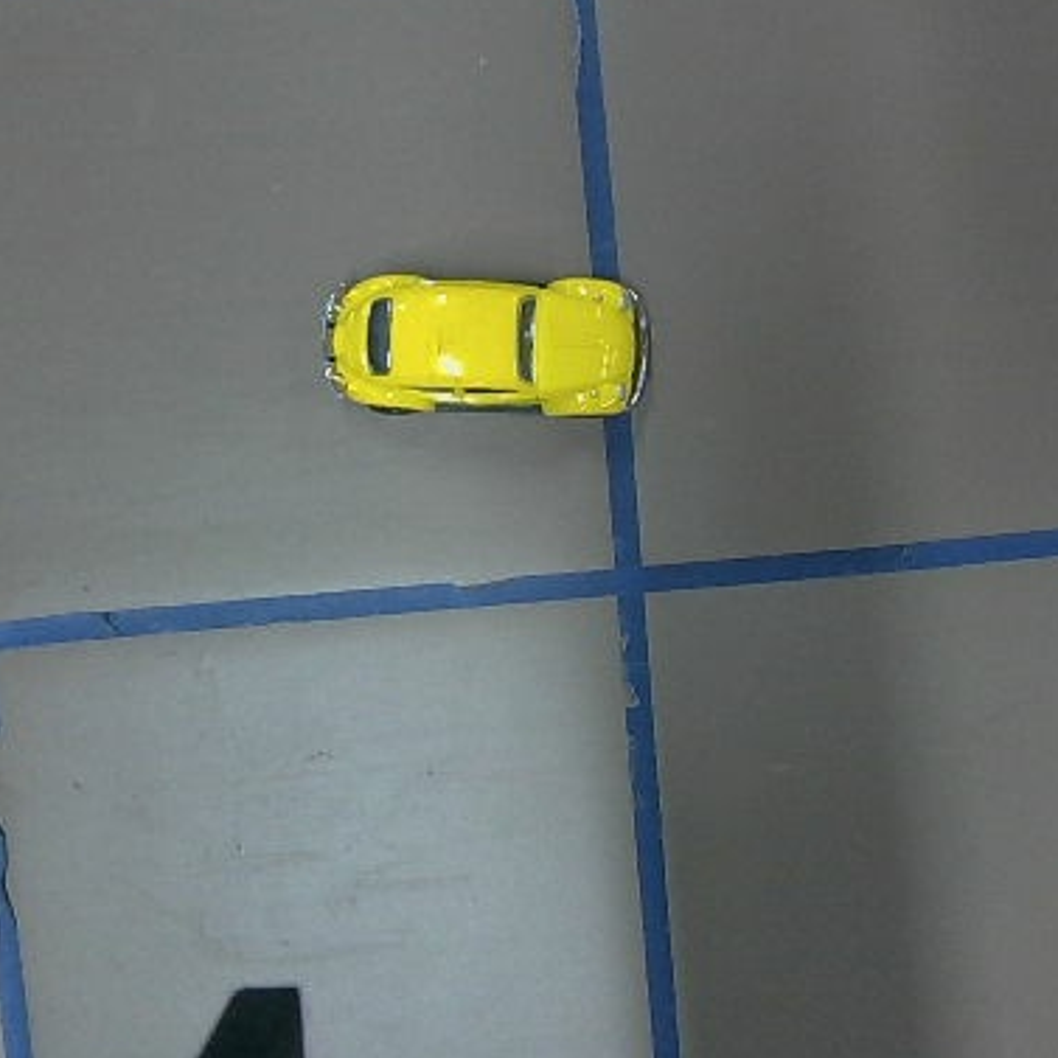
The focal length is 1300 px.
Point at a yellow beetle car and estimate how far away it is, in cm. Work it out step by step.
Position in the image: (416, 343)
Endpoints: (326, 342), (646, 347)
Size in the image = sqrt((646 - 326)**2 + (347 - 342)**2) = 320 px
True size ~ 11.3 cm
Depth = focal length * true size / size in the image = 1300 * 11.3 / 320 = 45.9 cm
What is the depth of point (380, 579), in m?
0.478
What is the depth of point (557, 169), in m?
0.470
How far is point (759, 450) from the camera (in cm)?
47.6
